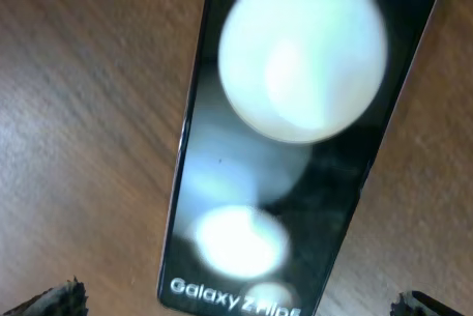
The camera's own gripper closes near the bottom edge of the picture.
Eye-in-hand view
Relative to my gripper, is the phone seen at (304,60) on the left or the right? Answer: Right.
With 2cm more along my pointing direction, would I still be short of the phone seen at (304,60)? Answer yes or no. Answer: Yes.
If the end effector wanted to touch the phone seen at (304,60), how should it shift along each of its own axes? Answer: 2.1cm to the right, 6.0cm up, 5.4cm forward.
